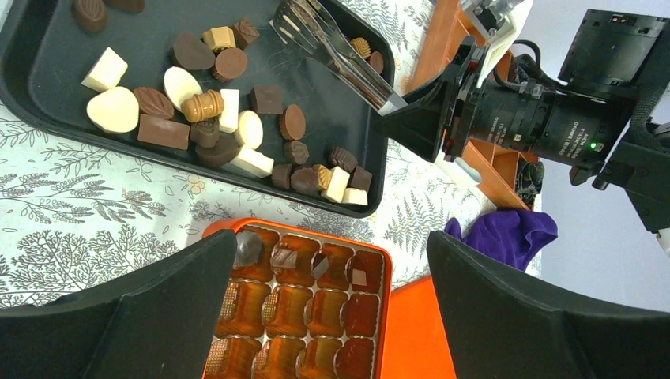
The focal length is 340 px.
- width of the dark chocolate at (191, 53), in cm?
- Best guess: 3.1 centimetres.
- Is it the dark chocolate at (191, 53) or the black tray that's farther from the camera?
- The dark chocolate is the farther one.
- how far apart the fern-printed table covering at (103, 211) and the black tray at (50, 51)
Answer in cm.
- About 11.7 centimetres apart.
